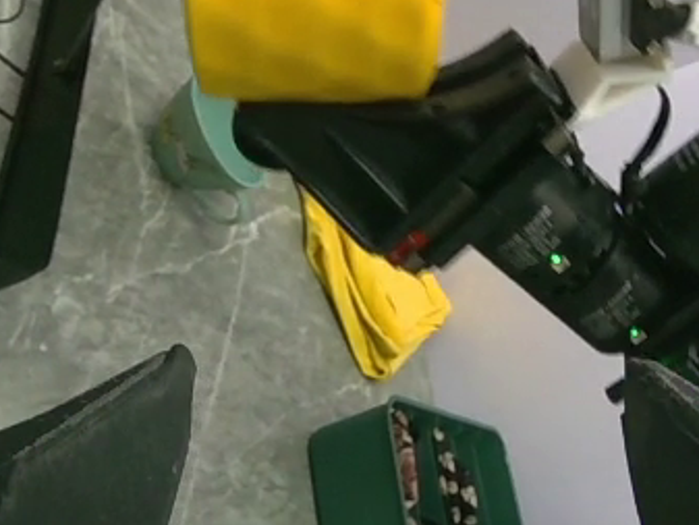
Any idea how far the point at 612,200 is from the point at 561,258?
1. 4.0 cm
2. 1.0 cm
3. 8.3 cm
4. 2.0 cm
1. 4.0 cm
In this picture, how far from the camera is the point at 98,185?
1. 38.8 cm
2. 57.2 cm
2. 57.2 cm
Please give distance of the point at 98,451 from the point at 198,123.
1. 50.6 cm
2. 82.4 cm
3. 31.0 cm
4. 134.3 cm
1. 50.6 cm
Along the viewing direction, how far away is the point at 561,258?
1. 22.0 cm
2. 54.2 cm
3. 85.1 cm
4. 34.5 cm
4. 34.5 cm
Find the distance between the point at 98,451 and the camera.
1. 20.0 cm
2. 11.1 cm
2. 11.1 cm
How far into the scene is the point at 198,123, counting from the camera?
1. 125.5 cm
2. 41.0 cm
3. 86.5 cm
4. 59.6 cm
4. 59.6 cm
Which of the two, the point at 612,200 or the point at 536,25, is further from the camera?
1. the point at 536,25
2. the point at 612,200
1. the point at 536,25
